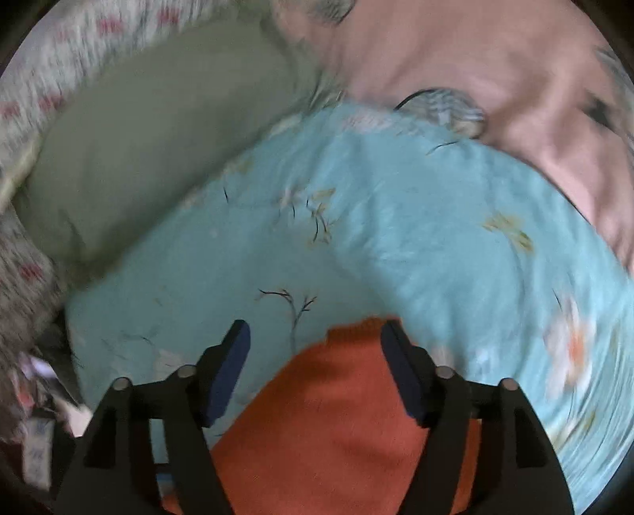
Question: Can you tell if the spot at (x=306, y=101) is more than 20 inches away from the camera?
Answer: no

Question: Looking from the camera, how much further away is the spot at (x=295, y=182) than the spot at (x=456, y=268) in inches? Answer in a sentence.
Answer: It's 3.8 inches deeper.

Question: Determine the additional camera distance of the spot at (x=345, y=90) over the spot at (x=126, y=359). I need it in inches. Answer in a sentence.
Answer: That's about 4.7 inches.

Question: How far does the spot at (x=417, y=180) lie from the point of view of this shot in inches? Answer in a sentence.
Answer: I'd estimate 9.5 inches.

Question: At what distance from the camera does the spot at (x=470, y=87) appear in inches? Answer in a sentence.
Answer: I'd say 7.4 inches.

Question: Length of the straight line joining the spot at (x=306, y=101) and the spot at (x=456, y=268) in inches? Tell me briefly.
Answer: Approximately 13.3 inches.

